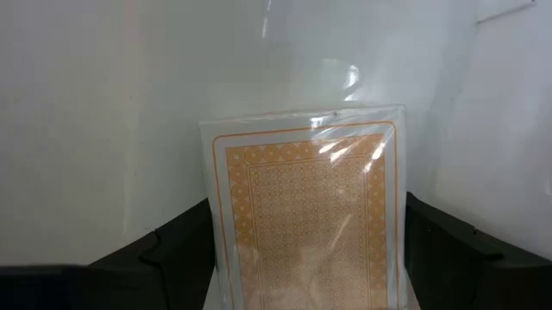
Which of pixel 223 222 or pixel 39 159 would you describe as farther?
pixel 39 159

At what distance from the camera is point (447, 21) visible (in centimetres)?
9.3

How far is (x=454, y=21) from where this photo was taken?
94mm

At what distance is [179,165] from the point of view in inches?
4.33

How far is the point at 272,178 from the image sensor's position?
84 mm

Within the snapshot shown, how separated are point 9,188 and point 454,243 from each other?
0.530 ft

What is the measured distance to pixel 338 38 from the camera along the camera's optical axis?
0.10 metres

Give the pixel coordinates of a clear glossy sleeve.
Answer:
[310, 216]

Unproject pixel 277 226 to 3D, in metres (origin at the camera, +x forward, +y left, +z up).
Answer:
(0.087, 0.000, -0.021)

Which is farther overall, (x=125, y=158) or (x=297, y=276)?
(x=125, y=158)

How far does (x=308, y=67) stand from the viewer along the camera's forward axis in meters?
0.10

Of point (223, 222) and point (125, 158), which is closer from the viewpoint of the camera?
point (223, 222)

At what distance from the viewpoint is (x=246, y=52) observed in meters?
0.10

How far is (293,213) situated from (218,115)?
4.5cm

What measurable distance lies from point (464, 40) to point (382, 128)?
0.05 metres

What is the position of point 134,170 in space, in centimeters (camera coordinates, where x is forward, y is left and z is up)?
(11.1, 5.8, -0.5)

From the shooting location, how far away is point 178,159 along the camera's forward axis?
0.11 metres
